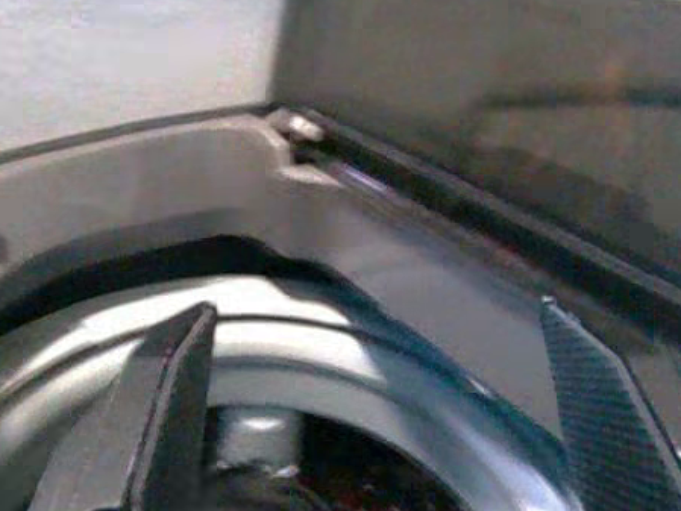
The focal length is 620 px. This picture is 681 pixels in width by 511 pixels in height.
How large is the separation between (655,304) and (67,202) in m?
0.327

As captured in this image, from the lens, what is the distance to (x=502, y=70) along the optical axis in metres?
0.328

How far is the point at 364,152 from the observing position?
0.402 metres

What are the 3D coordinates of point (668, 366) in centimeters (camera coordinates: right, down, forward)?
(4.6, 1.5, 8.7)

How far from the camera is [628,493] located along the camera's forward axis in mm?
82

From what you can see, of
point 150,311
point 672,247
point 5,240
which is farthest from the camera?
point 150,311

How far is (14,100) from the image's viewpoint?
0.492 metres

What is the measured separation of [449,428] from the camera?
428mm

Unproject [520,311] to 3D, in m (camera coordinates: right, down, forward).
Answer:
(0.091, 0.028, 0.313)

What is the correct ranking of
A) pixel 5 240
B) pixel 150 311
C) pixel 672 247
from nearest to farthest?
pixel 672 247 → pixel 5 240 → pixel 150 311

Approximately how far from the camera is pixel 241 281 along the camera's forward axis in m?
0.458

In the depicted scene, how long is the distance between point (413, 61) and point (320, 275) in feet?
0.546

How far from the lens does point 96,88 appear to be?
50.9 cm

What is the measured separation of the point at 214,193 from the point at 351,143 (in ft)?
0.337

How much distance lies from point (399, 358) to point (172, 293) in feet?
0.557

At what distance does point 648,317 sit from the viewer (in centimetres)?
27.9

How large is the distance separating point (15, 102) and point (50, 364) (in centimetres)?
24.4

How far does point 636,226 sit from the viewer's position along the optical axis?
0.945ft

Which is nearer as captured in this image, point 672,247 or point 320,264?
point 672,247

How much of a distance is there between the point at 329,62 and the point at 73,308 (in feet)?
0.793

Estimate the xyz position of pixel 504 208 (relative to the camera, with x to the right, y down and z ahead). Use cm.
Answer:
(8.8, -2.6, 33.4)

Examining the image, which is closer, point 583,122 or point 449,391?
point 583,122

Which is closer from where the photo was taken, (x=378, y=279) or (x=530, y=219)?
(x=530, y=219)
